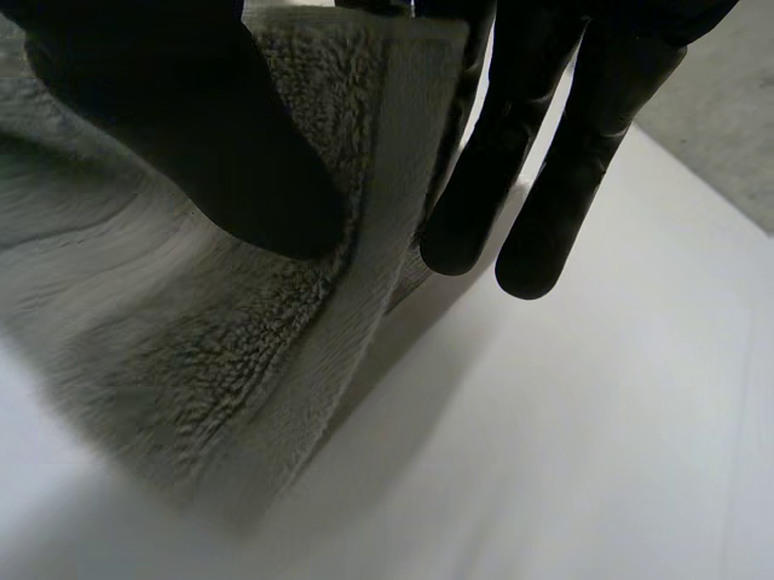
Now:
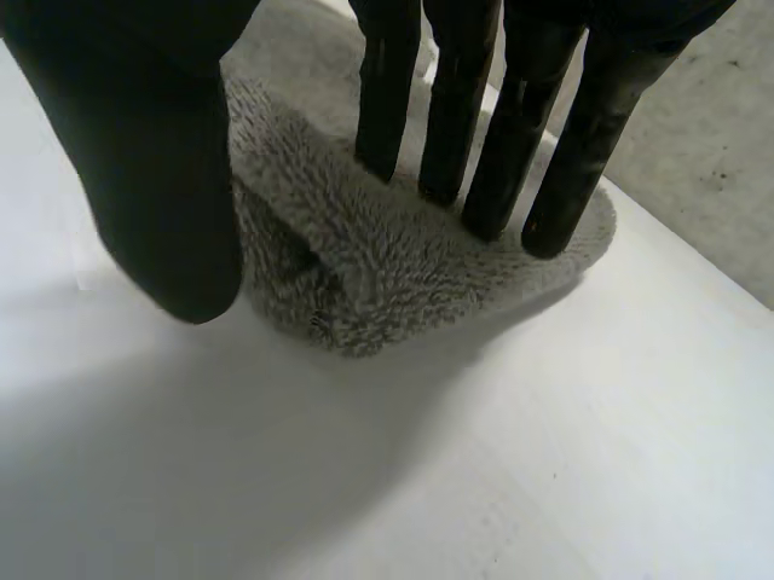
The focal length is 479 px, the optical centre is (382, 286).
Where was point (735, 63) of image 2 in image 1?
out of view
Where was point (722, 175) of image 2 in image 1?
out of view
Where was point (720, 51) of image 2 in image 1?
out of view
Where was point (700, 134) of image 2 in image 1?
out of view
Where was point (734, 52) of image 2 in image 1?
out of view
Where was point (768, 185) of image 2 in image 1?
out of view
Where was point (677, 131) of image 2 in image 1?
out of view
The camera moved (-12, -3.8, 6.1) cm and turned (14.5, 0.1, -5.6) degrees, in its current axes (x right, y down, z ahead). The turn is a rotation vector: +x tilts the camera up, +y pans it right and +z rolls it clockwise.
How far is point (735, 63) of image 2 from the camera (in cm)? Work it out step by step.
Match in image 1: out of view, so can't triangulate
Estimated depth: about 50.4 cm
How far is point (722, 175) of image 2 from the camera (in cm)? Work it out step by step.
Match in image 1: out of view, so can't triangulate
Estimated depth: about 52.9 cm
